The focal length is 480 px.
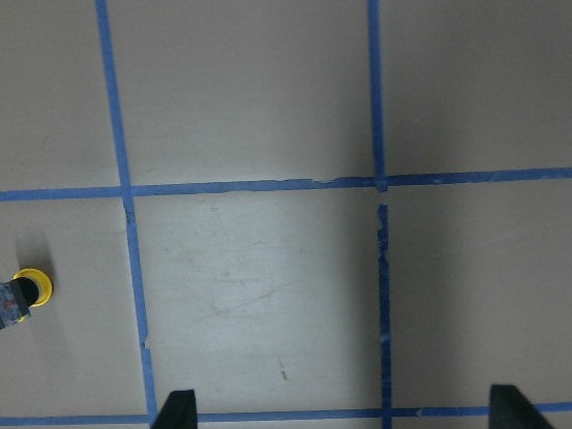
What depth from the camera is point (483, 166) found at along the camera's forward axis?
452mm

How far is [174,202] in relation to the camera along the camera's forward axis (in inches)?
18.63

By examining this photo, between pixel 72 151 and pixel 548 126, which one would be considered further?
pixel 72 151

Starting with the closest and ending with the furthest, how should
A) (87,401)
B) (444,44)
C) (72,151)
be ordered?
(444,44) → (72,151) → (87,401)

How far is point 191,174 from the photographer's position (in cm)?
46.8

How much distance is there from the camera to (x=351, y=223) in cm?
46.6

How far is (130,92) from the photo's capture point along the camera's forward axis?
1.510 feet

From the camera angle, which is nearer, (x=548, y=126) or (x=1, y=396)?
(x=548, y=126)

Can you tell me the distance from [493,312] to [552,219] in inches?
4.22

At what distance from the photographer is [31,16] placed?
45.5cm

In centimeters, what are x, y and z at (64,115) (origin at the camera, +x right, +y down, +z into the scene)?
(-21.1, -9.5, 46.7)

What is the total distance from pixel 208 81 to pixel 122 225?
16.5cm

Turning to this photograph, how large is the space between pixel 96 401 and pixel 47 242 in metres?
0.18

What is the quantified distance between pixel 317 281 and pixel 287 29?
24.1 cm

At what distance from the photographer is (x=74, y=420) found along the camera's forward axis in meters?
0.51

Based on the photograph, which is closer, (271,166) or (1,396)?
(271,166)

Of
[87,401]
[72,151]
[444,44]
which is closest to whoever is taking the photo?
[444,44]

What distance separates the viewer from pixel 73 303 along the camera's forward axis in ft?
1.62

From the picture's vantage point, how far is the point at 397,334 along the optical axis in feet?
1.57

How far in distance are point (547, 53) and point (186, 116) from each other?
339mm

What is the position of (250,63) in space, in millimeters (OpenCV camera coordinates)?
(-32, -140, 450)

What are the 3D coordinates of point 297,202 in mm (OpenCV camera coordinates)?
(11, -12, 466)

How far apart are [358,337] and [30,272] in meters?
0.33
